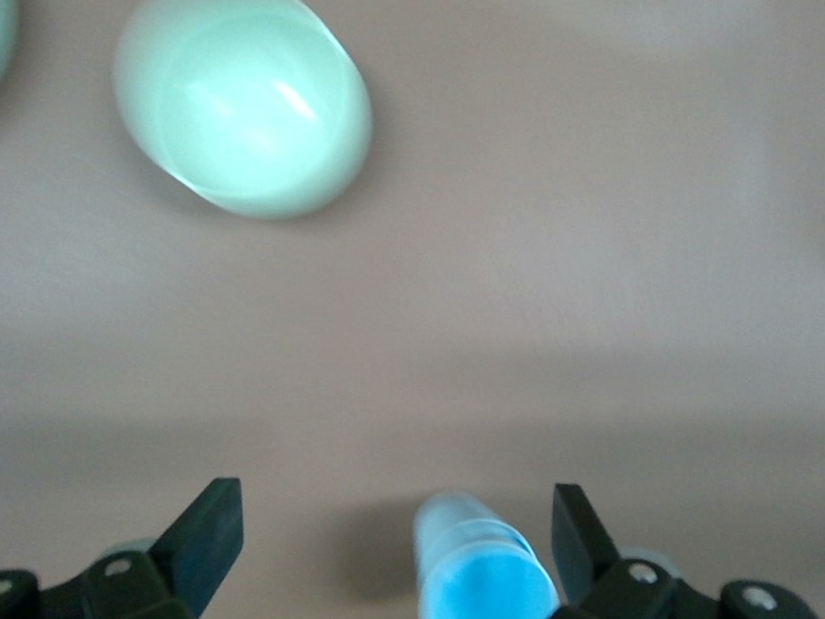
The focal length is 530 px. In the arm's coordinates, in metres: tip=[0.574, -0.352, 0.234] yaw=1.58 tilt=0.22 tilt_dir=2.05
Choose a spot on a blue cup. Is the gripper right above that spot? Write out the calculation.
Blue cup: pixel (483, 578)
Spot straight below the gripper: (356, 399)
Error right in the image ~ 0.063 m
Error up in the image ~ -0.089 m
Image right, in the arm's axes = (cos(yaw), sin(yaw)) = (cos(1.58), sin(1.58)) = (-0.009, 1.000)
Image up, in the arm's axes = (-sin(yaw), cos(yaw)) = (-1.000, -0.009)
Move = error right * image right + error up * image up = 0.063 * (-0.009, 1.000) + (-0.089) * (-1.000, -0.009) = (0.088, 0.064) m
Goal = tip + move = (0.574, -0.352) + (0.088, 0.064) = (0.662, -0.288) m
Length of the move = sqrt(0.088**2 + 0.064**2) = 0.109 m
Lined up (within 0.02 m)? 0.109 >= 0.02, so no
